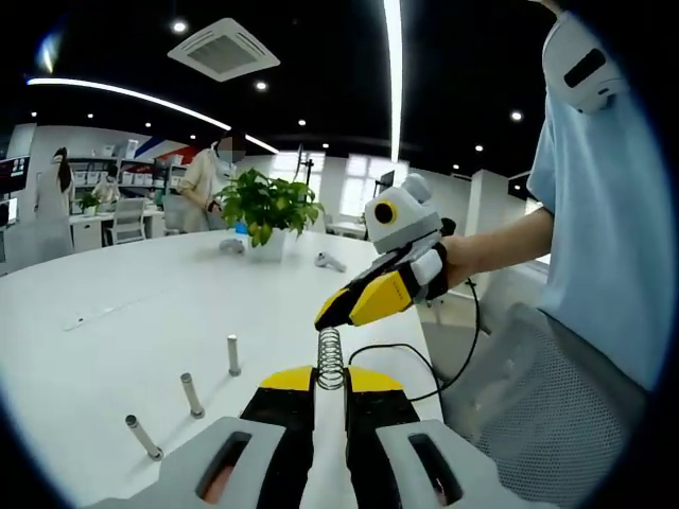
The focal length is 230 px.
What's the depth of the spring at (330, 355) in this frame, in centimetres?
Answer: It's roughly 13.4 cm from the lens.
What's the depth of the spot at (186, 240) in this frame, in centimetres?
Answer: It's roughly 95.0 cm from the lens.
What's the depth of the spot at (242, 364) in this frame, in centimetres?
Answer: It's roughly 26.6 cm from the lens.
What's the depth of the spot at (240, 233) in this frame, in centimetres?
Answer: It's roughly 133.8 cm from the lens.
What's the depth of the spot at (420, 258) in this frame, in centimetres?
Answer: It's roughly 17.2 cm from the lens.
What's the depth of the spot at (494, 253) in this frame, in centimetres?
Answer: It's roughly 24.5 cm from the lens.
